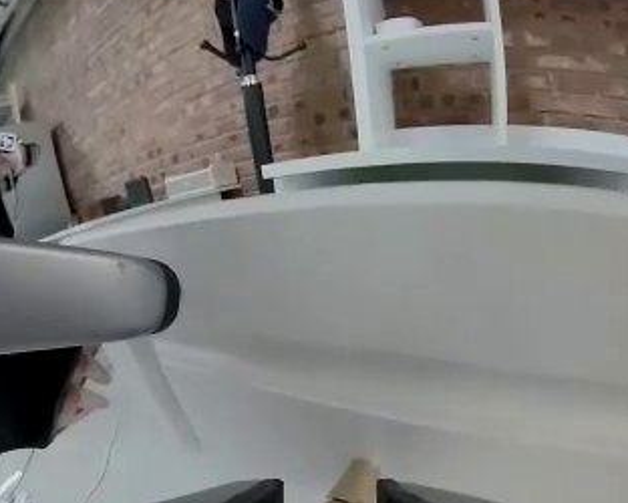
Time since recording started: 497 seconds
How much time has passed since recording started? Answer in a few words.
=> 497 seconds
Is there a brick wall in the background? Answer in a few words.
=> Yes, there is.
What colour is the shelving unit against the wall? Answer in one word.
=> White
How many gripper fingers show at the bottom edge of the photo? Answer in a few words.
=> Two fingers
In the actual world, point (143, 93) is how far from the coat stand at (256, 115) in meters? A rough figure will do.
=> 1.0 meters
